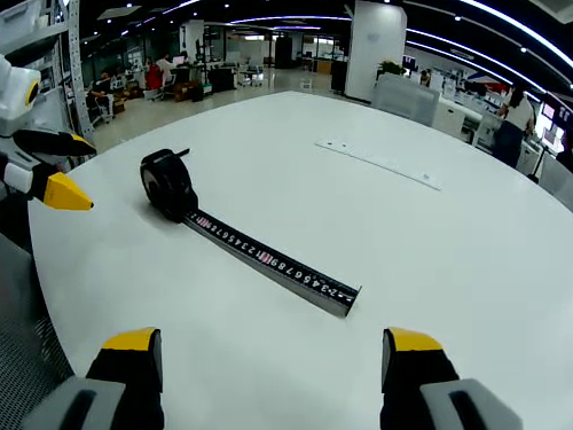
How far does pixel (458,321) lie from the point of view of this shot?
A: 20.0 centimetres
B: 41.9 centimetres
A

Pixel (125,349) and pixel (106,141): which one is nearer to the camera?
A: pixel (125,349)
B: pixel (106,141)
A

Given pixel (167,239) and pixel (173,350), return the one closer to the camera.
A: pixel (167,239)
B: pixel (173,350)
B

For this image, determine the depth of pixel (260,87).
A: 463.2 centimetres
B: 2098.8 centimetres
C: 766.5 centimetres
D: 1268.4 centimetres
A

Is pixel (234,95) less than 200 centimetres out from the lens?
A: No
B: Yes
A

